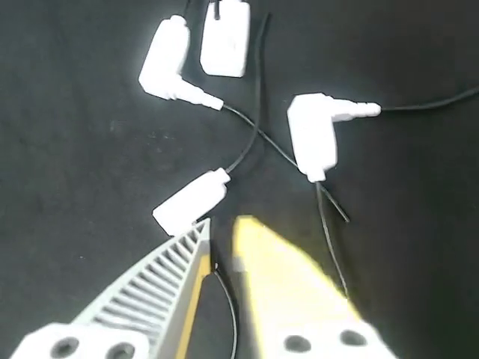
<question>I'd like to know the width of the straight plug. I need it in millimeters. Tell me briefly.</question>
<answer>Width-wise, the straight plug comes in at 23 mm.</answer>
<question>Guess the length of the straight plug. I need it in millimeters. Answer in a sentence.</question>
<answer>The maximum extent of the straight plug is roughly 57 mm.</answer>
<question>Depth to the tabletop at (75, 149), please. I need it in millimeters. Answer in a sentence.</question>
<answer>The estimated depth of the tabletop from the camera is 265 mm.</answer>
